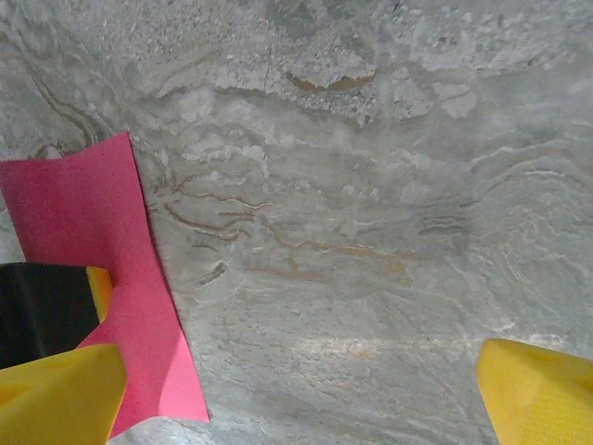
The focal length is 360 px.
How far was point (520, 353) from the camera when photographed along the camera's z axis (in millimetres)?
79

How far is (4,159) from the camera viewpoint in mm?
279

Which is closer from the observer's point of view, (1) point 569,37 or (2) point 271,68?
(1) point 569,37

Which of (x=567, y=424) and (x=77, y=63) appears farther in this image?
(x=77, y=63)

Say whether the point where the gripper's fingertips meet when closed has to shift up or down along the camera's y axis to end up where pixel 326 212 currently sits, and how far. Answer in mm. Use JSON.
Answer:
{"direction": "up", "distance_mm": 40}

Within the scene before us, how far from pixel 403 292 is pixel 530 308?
0.048 m

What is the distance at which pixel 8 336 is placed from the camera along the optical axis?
0.584 feet

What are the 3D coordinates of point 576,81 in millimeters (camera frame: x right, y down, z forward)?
(92, -47, 118)

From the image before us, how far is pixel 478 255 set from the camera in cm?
14.2

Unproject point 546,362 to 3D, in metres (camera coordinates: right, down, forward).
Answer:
(0.052, 0.029, 0.075)

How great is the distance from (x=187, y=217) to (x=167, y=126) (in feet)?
0.169

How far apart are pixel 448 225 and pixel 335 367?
91 millimetres

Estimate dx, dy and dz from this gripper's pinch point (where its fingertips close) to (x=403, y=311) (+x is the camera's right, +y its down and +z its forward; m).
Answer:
(0.046, 0.004, 0.067)

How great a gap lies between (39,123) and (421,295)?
0.272 m

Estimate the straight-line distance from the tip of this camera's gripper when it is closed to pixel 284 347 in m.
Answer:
0.105

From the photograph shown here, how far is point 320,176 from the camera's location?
0.165 m

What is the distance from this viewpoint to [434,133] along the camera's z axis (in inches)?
5.52

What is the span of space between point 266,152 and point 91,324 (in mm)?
144

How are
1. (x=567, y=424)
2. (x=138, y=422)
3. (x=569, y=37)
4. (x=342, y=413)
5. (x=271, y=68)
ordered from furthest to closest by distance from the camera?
(x=138, y=422) → (x=342, y=413) → (x=271, y=68) → (x=569, y=37) → (x=567, y=424)

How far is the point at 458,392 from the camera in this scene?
0.156 m

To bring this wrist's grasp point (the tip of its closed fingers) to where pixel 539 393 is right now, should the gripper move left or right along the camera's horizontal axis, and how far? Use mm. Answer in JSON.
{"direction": "right", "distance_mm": 47}

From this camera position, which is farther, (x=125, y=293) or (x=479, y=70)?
(x=125, y=293)

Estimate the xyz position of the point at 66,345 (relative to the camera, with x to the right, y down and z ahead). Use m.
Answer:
(-0.126, 0.066, 0.194)

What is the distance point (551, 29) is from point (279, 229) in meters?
0.130

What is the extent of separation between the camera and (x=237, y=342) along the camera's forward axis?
0.682 ft

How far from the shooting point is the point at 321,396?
18.9cm

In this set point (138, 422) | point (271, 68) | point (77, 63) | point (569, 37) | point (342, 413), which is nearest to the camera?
point (569, 37)
